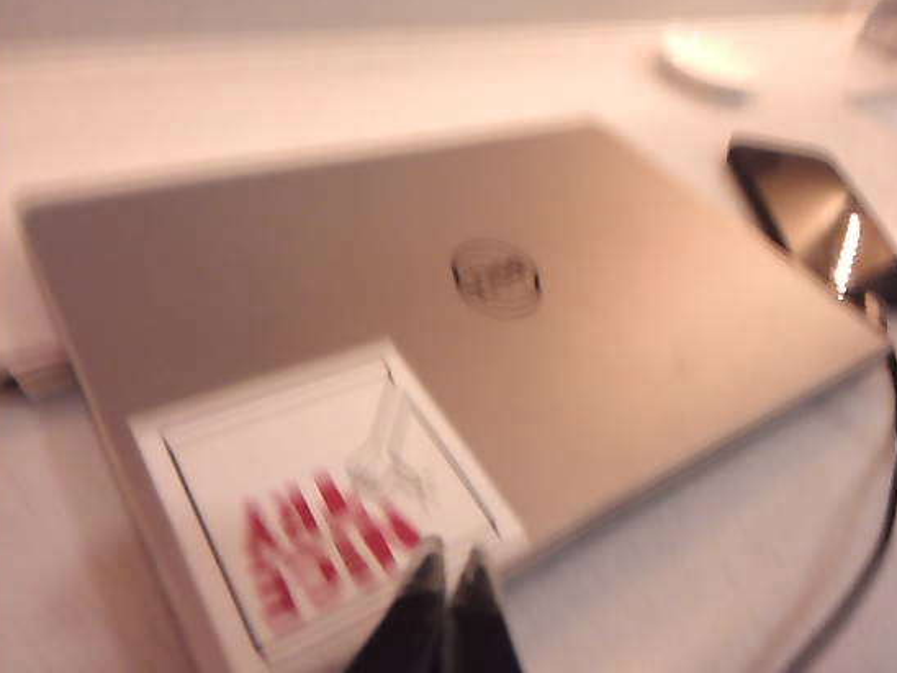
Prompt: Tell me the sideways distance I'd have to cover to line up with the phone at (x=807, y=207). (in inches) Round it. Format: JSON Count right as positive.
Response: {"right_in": 7}

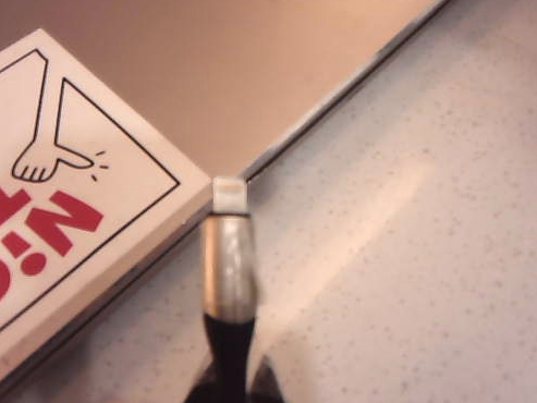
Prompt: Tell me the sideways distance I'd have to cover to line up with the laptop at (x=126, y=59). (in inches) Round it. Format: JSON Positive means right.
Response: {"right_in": -2}

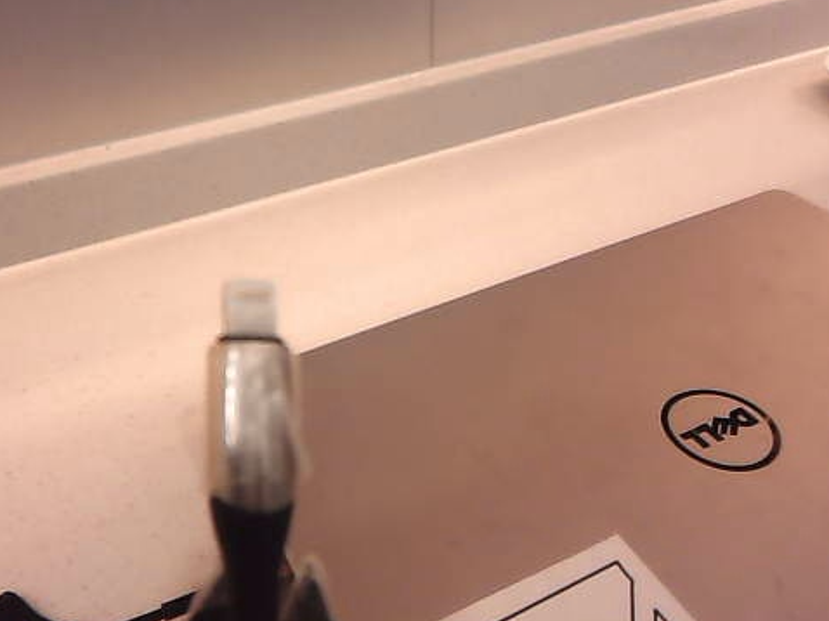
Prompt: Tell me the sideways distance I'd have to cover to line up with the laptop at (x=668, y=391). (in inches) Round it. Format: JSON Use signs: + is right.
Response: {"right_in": 5}

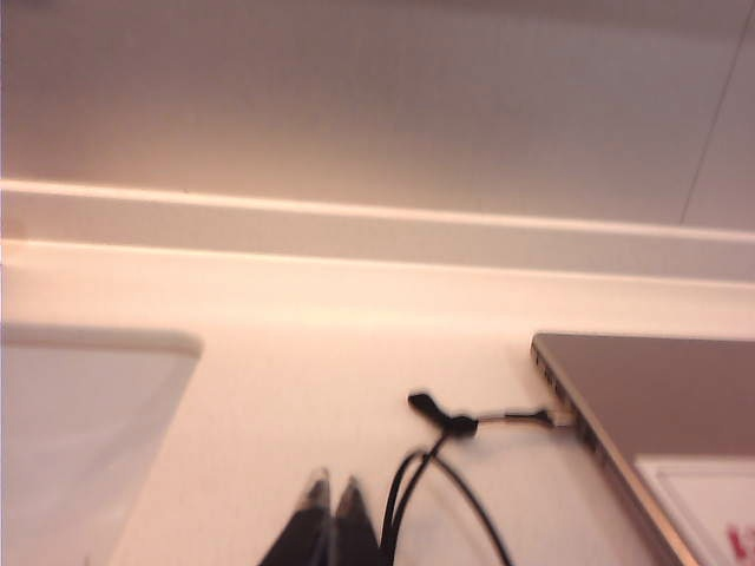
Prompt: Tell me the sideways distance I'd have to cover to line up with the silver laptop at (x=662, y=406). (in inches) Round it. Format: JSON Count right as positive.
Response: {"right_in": 7}

